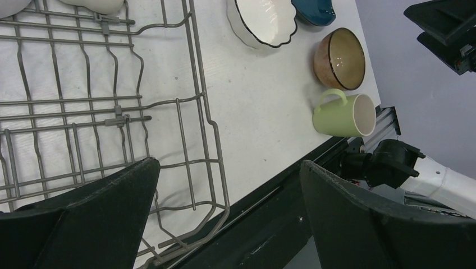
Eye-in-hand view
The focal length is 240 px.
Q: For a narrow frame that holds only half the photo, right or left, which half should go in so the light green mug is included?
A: right
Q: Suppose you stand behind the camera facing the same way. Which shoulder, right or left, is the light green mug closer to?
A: right
